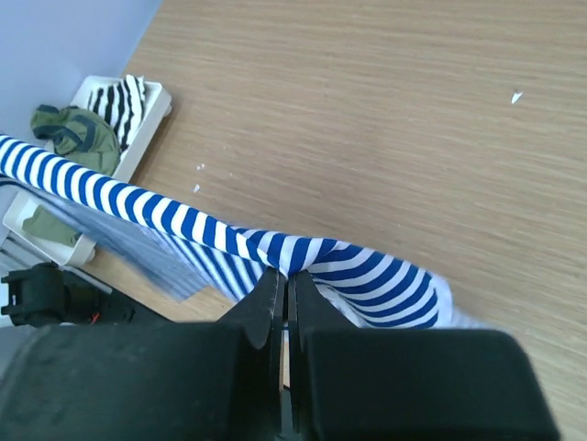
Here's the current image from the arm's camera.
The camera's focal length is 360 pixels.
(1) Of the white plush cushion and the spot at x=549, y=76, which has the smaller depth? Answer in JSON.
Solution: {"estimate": null}
(2) Give the pixel coordinates of the black-and-white striped cloth. Answer in JSON.
Solution: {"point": [124, 101]}
(3) I'd like the distance from the camera to the spot at x=500, y=207. (Unit: mm) Answer in JSON.
Solution: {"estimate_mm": 470}
(4) Locate the white tray and estimate the distance from the camera (mm). Answer in JSON.
Solution: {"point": [158, 90], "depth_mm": 680}
